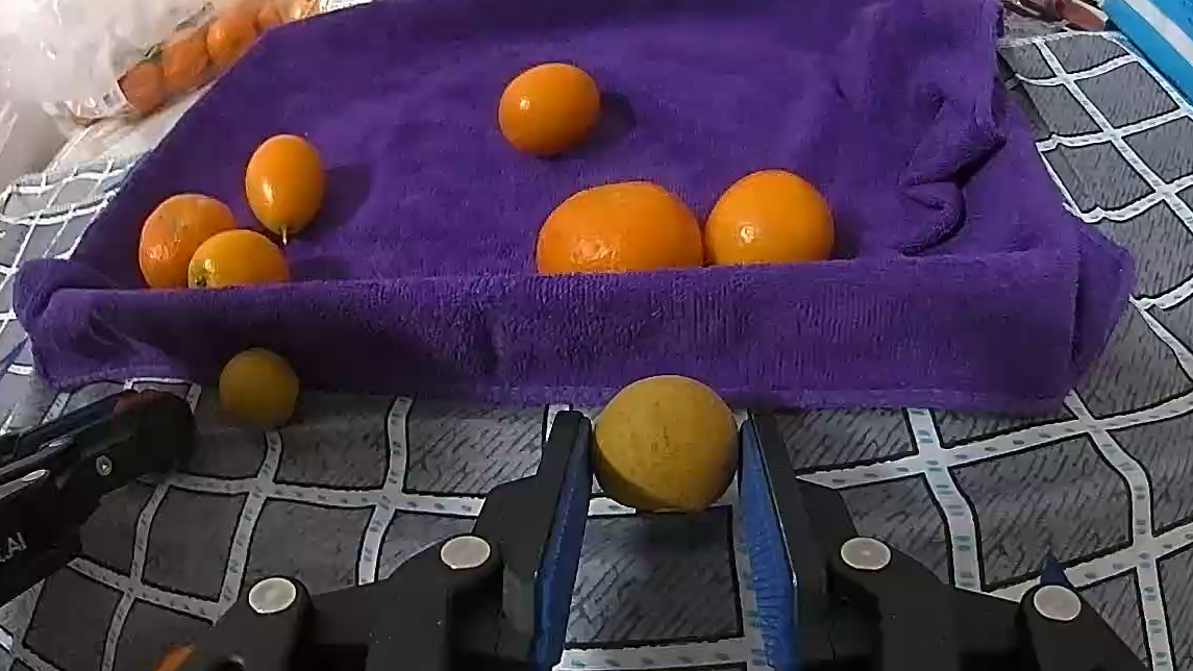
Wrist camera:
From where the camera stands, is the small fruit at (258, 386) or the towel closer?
Going with the small fruit.

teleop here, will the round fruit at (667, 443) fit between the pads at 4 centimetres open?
yes

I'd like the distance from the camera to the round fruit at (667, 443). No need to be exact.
The depth is 11 centimetres.

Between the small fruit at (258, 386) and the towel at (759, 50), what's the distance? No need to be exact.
That's roughly 23 centimetres.

